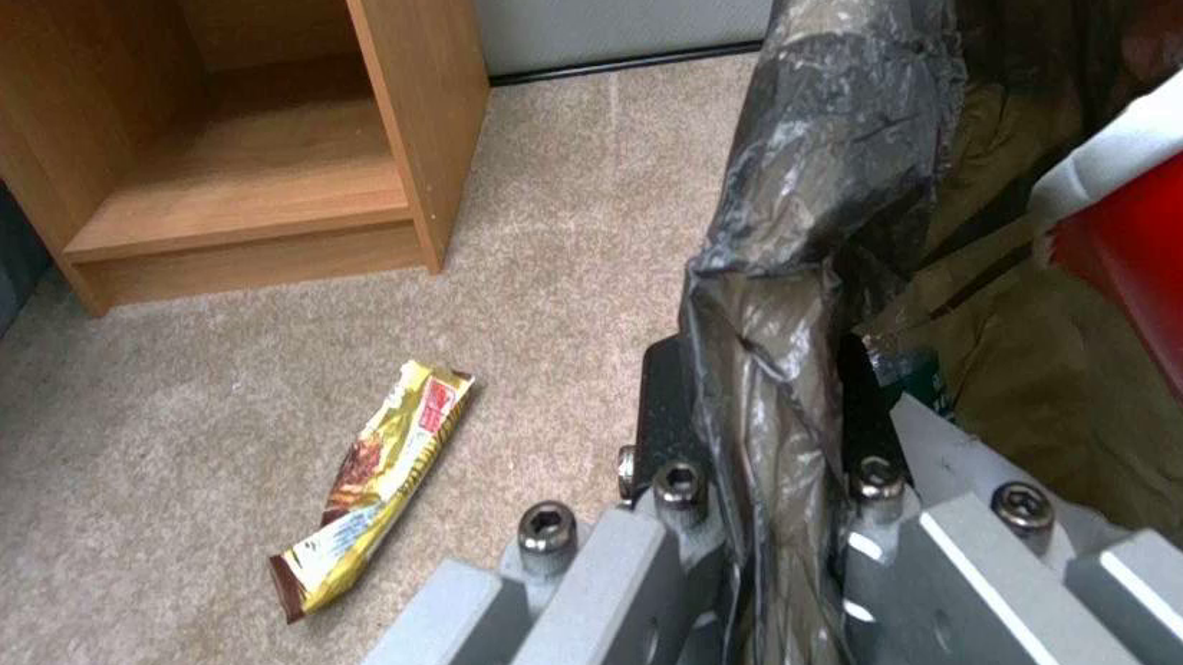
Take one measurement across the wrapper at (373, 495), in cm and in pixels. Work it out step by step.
Physical size ≈ 5.6 cm
Edge pixels: (339, 471), (400, 514)
Size in pixels = √((400 − 339)² + (514 − 471)²) = 75 px
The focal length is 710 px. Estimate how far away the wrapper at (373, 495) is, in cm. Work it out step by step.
Distance from the camera = focal length × physical size / size in pixels = 710 × 5.6 / 75 = 53.0 cm
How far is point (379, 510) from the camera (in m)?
0.497
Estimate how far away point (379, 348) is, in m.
0.610
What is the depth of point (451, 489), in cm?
52.3
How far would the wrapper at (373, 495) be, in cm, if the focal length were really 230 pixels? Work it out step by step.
Distance from the camera = focal length × physical size / size in pixels = 230 × 5.6 / 75 = 17.2 cm
